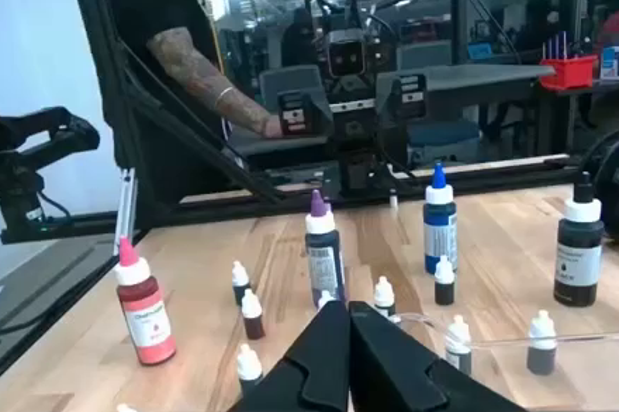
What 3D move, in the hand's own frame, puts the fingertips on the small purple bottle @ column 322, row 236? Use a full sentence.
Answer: In the gripper's own frame, the offset from the fingertips to the small purple bottle @ column 322, row 236 is 1 mm to the right, 94 mm down and 317 mm forward.
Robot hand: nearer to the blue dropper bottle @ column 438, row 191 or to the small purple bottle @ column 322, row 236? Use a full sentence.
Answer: Of the two candidates, the blue dropper bottle @ column 438, row 191 and the small purple bottle @ column 322, row 236, the one nearest the TCP is the small purple bottle.
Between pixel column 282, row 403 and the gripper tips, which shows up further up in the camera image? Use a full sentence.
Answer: The gripper tips are further up in the camera image.
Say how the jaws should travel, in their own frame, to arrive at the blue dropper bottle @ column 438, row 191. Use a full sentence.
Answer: The TCP reaches the blue dropper bottle @ column 438, row 191 after a tool-frame translation of 122 mm to the right, 63 mm down and 367 mm forward.
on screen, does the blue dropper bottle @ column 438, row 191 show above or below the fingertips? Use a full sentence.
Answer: The blue dropper bottle @ column 438, row 191 appears above the fingertips in the photo.
